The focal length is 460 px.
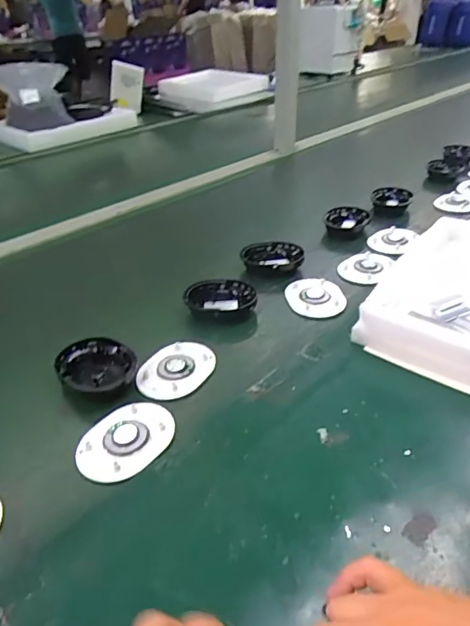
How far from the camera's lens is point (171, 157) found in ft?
4.504

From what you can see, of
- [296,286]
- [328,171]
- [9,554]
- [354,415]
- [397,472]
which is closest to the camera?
[9,554]

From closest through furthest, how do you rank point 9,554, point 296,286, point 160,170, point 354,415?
point 9,554, point 354,415, point 296,286, point 160,170

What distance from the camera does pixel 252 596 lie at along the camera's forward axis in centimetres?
30.0

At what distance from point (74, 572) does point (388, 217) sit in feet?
2.241

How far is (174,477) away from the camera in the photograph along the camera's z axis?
375mm

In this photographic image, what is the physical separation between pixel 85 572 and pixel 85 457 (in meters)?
0.100

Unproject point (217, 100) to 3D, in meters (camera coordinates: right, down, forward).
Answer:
(-0.060, -0.741, 1.606)

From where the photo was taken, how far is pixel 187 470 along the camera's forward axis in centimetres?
38.0

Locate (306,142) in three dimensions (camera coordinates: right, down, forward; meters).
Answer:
(0.181, -0.433, 1.167)

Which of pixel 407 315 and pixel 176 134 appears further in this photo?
pixel 176 134

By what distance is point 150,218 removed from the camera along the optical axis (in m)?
0.886

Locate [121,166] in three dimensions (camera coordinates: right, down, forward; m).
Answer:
(-0.324, -0.419, 1.319)

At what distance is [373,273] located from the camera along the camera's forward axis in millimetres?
634

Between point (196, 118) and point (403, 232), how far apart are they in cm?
97.9

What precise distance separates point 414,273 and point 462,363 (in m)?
0.150

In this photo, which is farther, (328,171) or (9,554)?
(328,171)

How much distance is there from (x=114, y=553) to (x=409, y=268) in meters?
0.447

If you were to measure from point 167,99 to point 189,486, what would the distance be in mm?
1493

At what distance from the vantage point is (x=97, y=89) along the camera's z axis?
1.498 metres

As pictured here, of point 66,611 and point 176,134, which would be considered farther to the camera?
point 176,134

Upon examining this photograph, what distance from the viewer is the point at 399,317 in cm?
48.2

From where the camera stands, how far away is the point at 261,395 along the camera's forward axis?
17.44 inches
